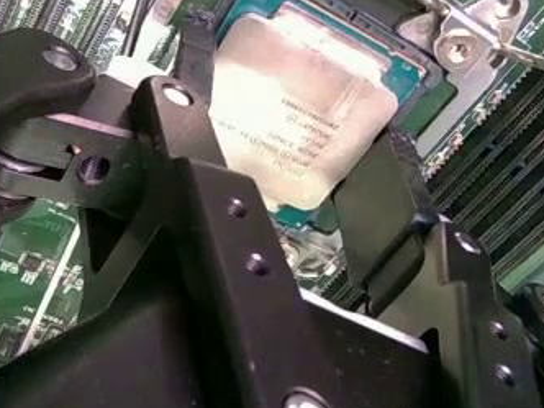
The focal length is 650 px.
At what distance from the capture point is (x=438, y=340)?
97 mm

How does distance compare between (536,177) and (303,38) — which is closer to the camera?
(303,38)

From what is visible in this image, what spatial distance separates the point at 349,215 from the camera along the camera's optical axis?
0.147m

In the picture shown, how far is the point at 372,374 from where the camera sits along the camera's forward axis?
84mm

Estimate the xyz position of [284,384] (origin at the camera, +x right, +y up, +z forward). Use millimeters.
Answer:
(1, -18, 66)

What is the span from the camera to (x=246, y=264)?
7.7 centimetres

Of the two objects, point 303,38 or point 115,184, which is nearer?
point 115,184

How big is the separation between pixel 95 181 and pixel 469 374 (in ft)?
0.204

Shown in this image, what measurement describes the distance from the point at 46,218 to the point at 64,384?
121mm

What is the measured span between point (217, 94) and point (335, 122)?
0.089 feet

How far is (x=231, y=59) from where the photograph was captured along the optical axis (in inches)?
5.37

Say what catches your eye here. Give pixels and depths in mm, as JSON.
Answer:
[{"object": "cpu", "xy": [299, 110], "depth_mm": 143}]

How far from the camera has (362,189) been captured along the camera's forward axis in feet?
0.477

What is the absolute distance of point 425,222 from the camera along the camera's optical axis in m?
0.122

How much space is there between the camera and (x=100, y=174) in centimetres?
10.6

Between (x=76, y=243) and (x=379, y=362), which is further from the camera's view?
(x=76, y=243)

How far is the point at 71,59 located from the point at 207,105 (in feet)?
0.077

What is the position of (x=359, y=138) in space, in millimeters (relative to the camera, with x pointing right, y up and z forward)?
(20, 15, 148)
